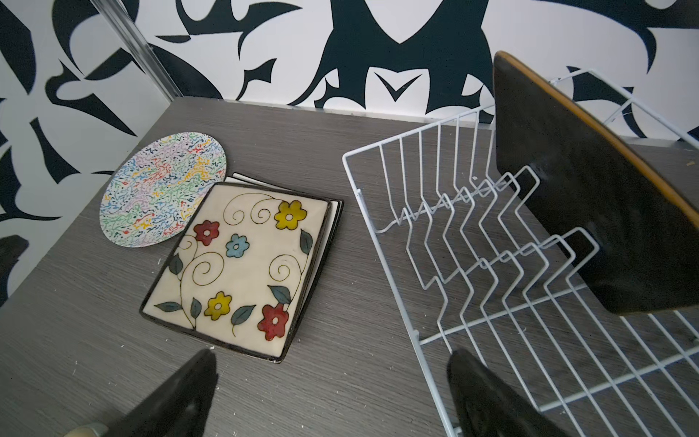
**Tell me how far into the scene pixel (612, 279) sits, measured from the camera.
(1) 42.5 cm (2) 22.9 cm (3) 146.7 cm (4) 79.0 cm**
2

**Quick one: depth of pixel (198, 74)?
(1) 87.8 cm (2) 60.1 cm (3) 41.2 cm (4) 128.1 cm**
2

**Measure how far pixel (66, 390) and pixel (612, 279) are from each other.
(1) 40.0 cm (2) 106.3 cm (3) 65.2 cm (4) 173.4 cm**
3

**What is the distance between the camera and pixel (576, 299)?
(1) 99.1 cm (2) 53.3 cm (3) 28.7 cm**
3

